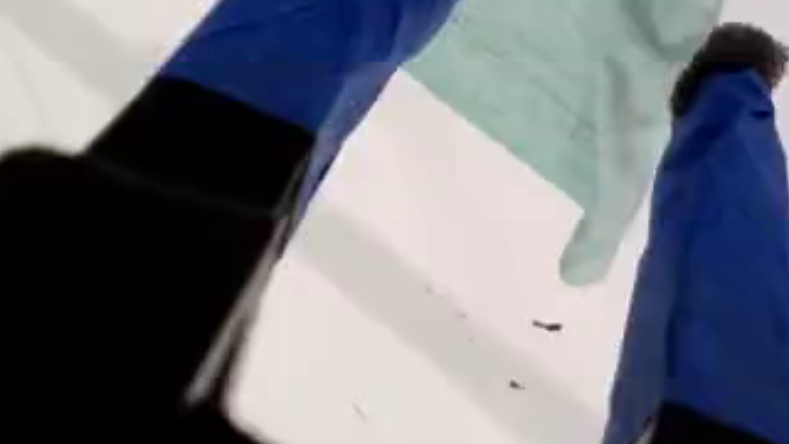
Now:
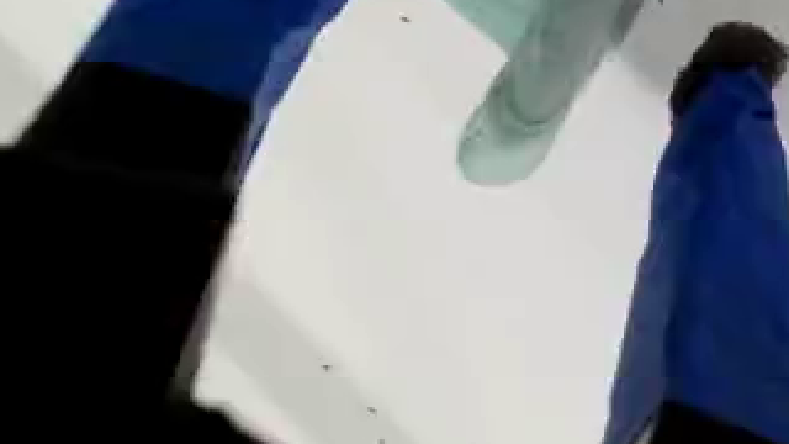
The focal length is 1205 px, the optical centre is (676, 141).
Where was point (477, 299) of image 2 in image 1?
[537, 182]
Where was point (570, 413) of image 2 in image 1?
[607, 257]
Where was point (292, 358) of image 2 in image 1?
[411, 278]
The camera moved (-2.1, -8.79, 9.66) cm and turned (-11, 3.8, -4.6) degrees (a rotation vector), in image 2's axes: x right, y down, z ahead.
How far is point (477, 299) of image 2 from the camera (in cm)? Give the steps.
In image 1: (537, 182)
Lens distortion: small
Corrected for the turn = (537, 182) rotated by (11, -3.8, 4.6) degrees = (459, -66)
Disparity in y = -66 - 299 = -365 px
Pixels from centre = -66 - 141 = -207 px
Depth = (focal length · move down - pixels from centre · move ahead) / disparity = (1205 · (-8.79) - (-207) · 9.66) / (-365) = (-10591.95 - (-1999.62)) / (-365) = -8592.33 / (-365) = 23.5 cm
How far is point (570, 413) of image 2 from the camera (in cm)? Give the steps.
In image 1: (607, 257)
Lens distortion: small
Corrected for the turn = (607, 257) rotated by (11, -3.8, 4.6) degrees = (526, 16)
Disparity in y = 16 - 413 = -397 px
Pixels from centre = 16 - 141 = -125 px
Depth = (focal length · move down - pixels from centre · move ahead) / disparity = (1205 · (-8.79) - (-125) · 9.66) / (-397) = (-10591.95 - (-1207.5)) / (-397) = -9384.45 / (-397) = 23.6 cm
